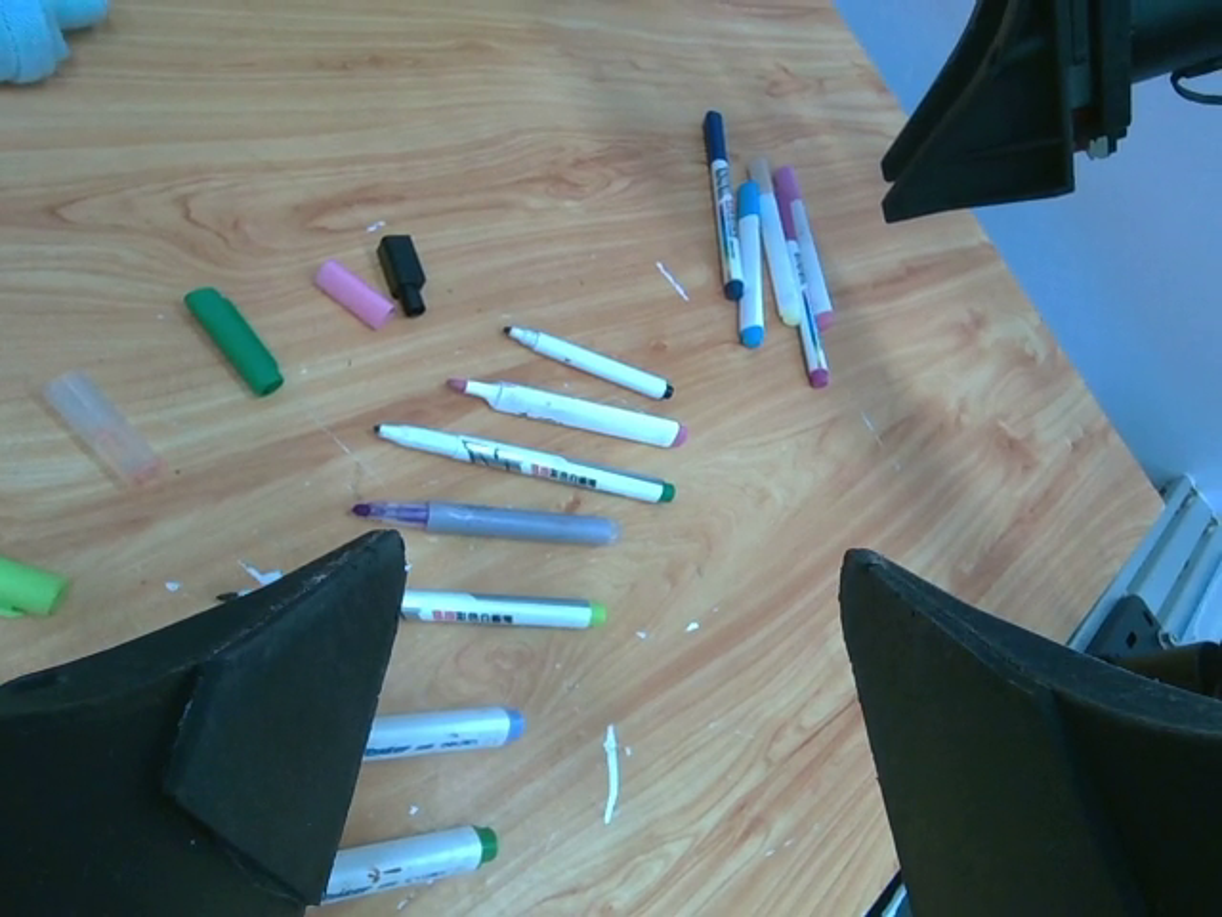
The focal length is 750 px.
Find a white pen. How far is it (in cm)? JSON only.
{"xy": [461, 447], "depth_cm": 28.8}
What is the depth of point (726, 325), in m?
0.409
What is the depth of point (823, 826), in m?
0.313
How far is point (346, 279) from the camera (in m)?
0.290
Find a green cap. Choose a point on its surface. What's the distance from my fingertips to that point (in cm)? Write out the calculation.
Where the fingertips would meet: pixel (619, 558), depth: about 14.9 cm
Green cap: pixel (235, 339), depth: about 25.8 cm
Forward = object depth - fingertip depth = 25.8 - 14.9 = 10.9 cm
Right of the fingertips: about -13.4 cm
Down from the fingertips: about -6.2 cm
Straight-line distance = sqrt(forward^2 + right^2 + down^2) = sqrt(10.9^2 + (-13.4)^2 + (-6.2)^2) = 18.4 cm
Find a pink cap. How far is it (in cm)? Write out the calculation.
Pixel: (337, 281)
Opposite edges: (319, 268), (387, 318)
Span in the image = sqrt((387 - 319)^2 + (318 - 268)^2) = 84 px
True span: about 3.2 cm
Distance from the camera = focal length * true span / span in the image = 750 * 3.2 / 84 = 28.6 cm
